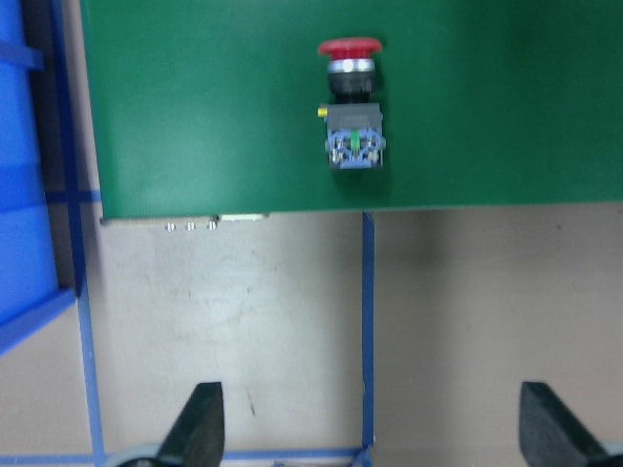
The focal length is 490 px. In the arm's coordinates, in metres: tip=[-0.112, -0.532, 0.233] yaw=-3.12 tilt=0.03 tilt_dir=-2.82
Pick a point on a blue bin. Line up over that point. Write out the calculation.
Blue bin: at (31, 298)
Going straight down, the gripper lands at: (345, 254)
Error right in the image ≈ -0.237 m
Error up in the image ≈ -0.019 m
Image right, in the arm's axes = (cos(yaw), sin(yaw)) = (cos(-3.12), sin(-3.12)) = (-1.000, -0.022)
Image up, in the arm's axes = (-sin(yaw), cos(yaw)) = (0.022, -1.000)
Move = error right · image right + error up · image up = -0.237 · (-1.000, -0.022) + (-0.019) · (0.022, -1.000) = (0.237, 0.024) m
Goal = tip + move = (-0.112, -0.532) + (0.237, 0.024) = (0.125, -0.508) m
Length of the move = √(0.237² + 0.024²) = 0.238 m
Lined up already (within 0.02 m)? 0.238 ≥ 0.02, so no
